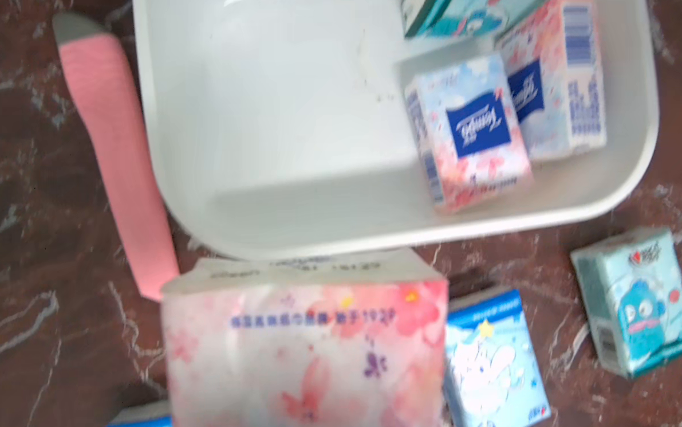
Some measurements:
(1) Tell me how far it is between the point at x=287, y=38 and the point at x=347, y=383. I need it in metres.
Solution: About 0.219 m
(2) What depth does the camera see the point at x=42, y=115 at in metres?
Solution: About 0.214 m
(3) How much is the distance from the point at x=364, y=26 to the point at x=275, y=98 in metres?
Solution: About 0.071 m
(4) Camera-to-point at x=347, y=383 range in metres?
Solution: About 0.062 m
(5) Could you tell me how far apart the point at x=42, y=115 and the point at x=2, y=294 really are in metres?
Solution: About 0.099 m
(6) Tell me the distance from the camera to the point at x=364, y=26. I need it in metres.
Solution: About 0.249 m
